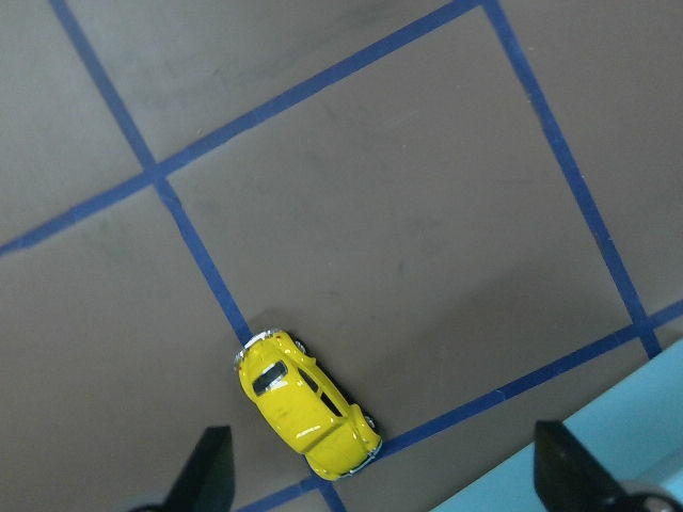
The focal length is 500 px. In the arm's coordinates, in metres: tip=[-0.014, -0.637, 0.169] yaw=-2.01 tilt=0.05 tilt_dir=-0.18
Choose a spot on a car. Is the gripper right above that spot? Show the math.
Car: at (328, 429)
Where the gripper would land: (365, 325)
Offset right in the picture ≈ -0.026 m
Offset up in the picture ≈ -0.061 m
Picture right, in the arm's axes = (cos(yaw), sin(yaw)) = (cos(-2.01), sin(-2.01)) = (-0.425, -0.905)
Picture up, in the arm's axes = (-sin(yaw), cos(yaw)) = (0.905, -0.425)
Move = offset right * picture right + offset up * picture up = -0.026 * (-0.425, -0.905) + (-0.061) * (0.905, -0.425) = (-0.044, 0.049) m
Goal = tip + move = (-0.014, -0.637) + (-0.044, 0.049) = (-0.058, -0.588) m
Length of the move = sqrt((-0.044)^2 + 0.049^2) = 0.066 m
Lined up (within 0.02 m)? 0.066 >= 0.02, so no
